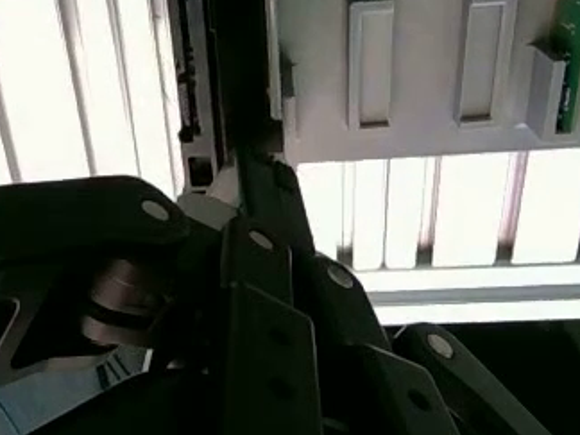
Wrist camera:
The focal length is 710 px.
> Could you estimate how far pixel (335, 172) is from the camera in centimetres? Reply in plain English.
Pixel (335, 172) sits about 34.3 cm away.
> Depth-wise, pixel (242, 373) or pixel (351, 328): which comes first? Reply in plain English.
Closer: pixel (242, 373)
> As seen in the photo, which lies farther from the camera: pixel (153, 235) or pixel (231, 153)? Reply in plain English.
Pixel (231, 153) sits farther back.
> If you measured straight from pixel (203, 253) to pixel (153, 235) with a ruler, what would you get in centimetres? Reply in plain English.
Best guess: 1.3 cm.
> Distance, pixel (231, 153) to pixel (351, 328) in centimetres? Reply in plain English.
Around 6.5 cm, point to point.
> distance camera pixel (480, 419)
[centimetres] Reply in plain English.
The depth is 10.9 cm.
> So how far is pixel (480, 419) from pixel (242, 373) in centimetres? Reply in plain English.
My estimate is 4.5 cm.
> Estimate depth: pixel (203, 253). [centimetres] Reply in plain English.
Estimated at 11.5 cm.
